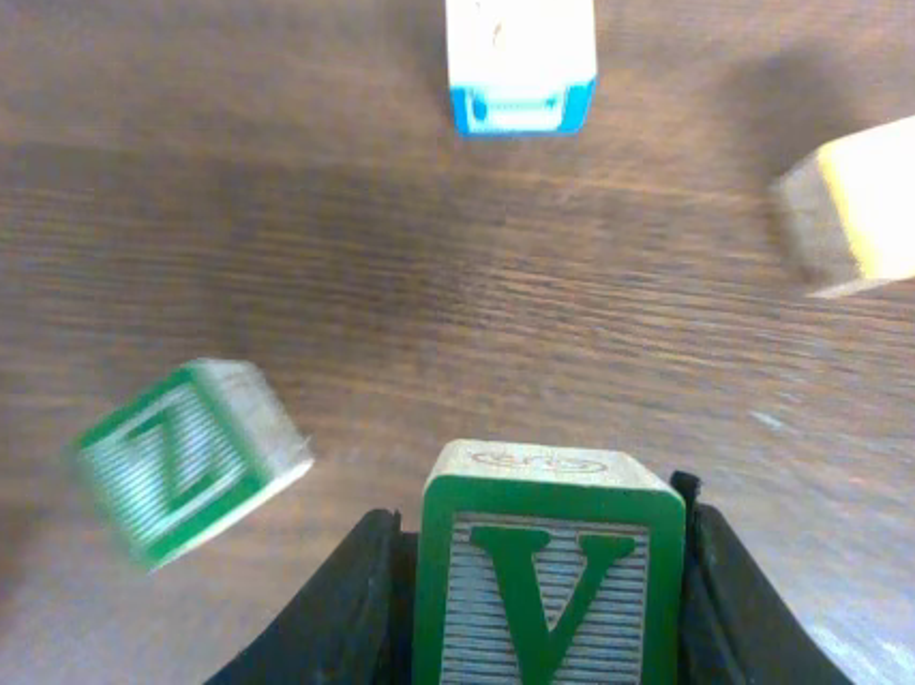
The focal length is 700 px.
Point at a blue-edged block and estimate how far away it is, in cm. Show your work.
Position in the image: (519, 26)
Opposite edges: (447, 38), (595, 31)
Size in the image = √((595 − 447)² + (38 − 31)²) = 148 px
Actual size ≈ 3.1 cm
Distance = focal length × actual size ÷ size in the image = 700 × 3.1 ÷ 148 = 14.7 cm
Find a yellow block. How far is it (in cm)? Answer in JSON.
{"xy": [901, 195], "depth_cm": 14.0}
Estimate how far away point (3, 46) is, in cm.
17.9
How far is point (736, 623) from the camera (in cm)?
6.5
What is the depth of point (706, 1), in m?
0.179
